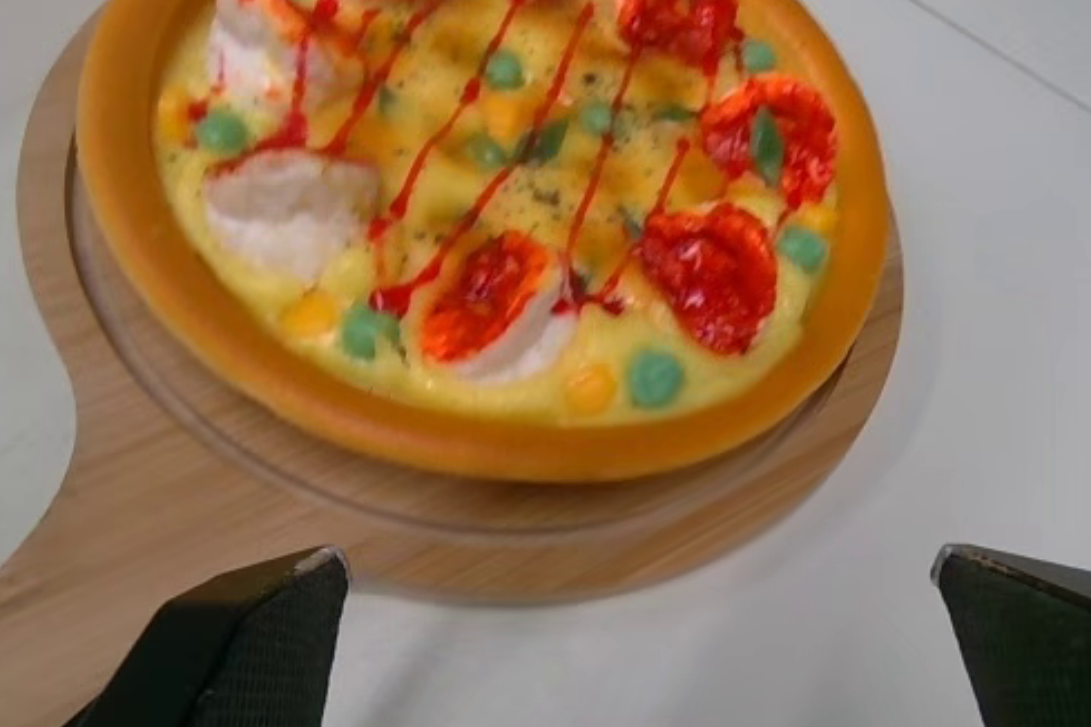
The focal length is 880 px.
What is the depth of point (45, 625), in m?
0.139
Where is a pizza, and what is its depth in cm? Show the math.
Pixel: (529, 188)
Endpoints: (163, 190), (864, 190)
Size in pixels = 864 - 163 = 701 px
True size ≈ 13.7 cm
Distance from the camera = focal length · true size / size in pixels = 880 · 13.7 / 701 = 17.2 cm
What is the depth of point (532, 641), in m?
0.160
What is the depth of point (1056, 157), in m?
0.245
